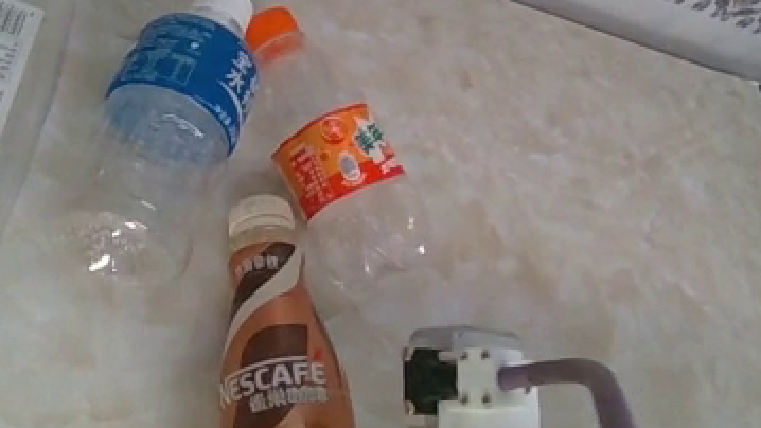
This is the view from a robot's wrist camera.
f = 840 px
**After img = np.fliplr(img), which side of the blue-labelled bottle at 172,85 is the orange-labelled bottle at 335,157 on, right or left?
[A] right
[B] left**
B

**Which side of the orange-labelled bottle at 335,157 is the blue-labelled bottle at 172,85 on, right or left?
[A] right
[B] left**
B

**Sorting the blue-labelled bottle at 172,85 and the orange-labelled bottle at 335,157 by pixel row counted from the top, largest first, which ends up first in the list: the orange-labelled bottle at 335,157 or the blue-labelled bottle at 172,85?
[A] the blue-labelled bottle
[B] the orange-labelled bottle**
B

